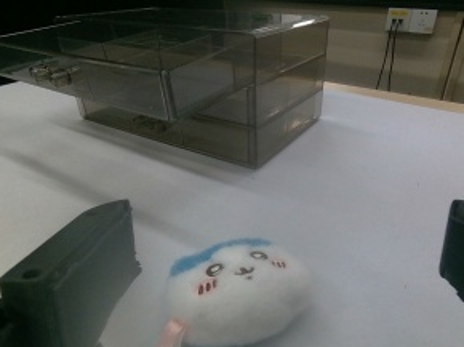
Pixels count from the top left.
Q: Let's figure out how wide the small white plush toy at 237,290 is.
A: 6.1 cm
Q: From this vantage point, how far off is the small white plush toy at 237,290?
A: 14.1 cm
